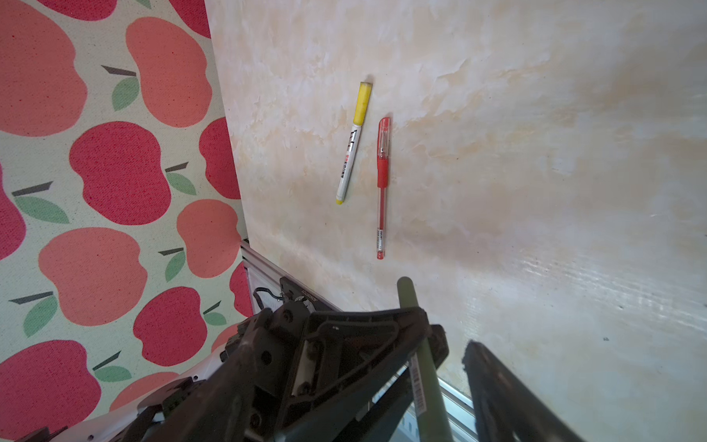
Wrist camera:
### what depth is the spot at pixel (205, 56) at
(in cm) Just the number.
55.8

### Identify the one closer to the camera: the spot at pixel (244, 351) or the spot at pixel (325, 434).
spot at pixel (244, 351)

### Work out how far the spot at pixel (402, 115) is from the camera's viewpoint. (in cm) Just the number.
24.7

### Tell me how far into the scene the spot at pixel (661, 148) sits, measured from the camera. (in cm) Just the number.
13.7

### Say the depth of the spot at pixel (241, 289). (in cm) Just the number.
73.3

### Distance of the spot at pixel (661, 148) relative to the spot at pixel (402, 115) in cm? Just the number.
17.4

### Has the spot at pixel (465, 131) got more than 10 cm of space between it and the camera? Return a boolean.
True

